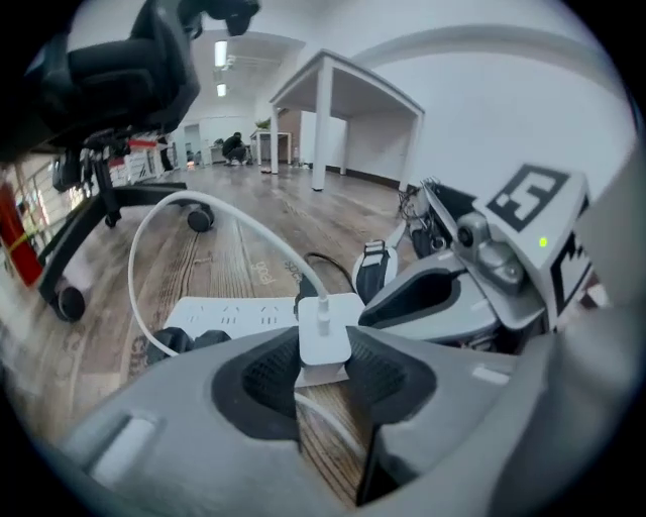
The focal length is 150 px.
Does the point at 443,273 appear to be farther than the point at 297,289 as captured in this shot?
No

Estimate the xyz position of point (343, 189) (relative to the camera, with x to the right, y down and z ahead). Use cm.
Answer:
(13.5, -42.8, 93.2)

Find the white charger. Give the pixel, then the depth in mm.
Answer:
(325,330), 104 mm

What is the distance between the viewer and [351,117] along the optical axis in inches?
55.28

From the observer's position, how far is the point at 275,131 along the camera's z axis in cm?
118.9

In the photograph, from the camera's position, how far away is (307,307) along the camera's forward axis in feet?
0.38

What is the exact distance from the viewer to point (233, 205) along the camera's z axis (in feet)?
1.68

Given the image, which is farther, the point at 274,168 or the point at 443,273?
the point at 274,168

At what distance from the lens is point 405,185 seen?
48.62 inches

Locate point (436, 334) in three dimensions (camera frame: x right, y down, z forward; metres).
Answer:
(0.071, 0.050, 0.076)

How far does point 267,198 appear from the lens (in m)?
0.62

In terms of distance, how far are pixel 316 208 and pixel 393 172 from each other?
1.24 m

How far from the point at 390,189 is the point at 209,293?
4.839 ft

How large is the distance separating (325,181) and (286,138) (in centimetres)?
288.1

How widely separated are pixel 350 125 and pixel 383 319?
7.087ft

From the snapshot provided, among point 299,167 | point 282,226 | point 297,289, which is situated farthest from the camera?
point 299,167

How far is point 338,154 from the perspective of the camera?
6.050 ft

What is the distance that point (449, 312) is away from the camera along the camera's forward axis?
3.14 inches
